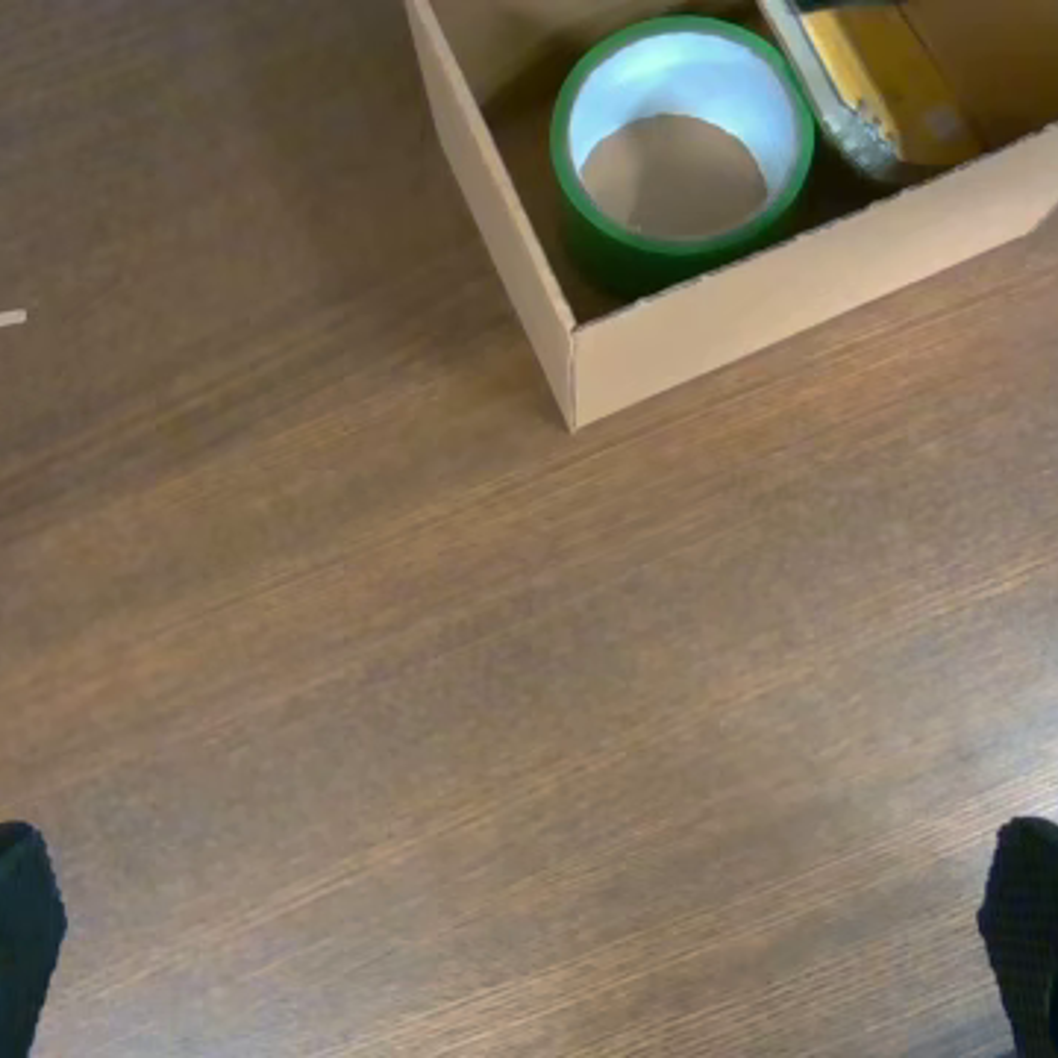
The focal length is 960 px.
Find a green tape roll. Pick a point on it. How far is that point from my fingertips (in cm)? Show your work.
Where the fingertips would meet: pixel (526, 869), depth ~ 9.5 cm
Green tape roll: pixel (680, 69), depth ~ 34.6 cm
Forward = object depth - fingertip depth = 34.6 - 9.5 = 25.1 cm
Right of the fingertips ~ 5.3 cm
Down from the fingertips ~ -20.2 cm
Straight-line distance = sqrt(forward**2 + right**2 + down**2) = sqrt(25.1**2 + 5.3**2 + (-20.2)**2) = 32.7 cm
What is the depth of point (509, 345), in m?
0.369
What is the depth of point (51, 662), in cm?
36.0
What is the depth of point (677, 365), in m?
0.338
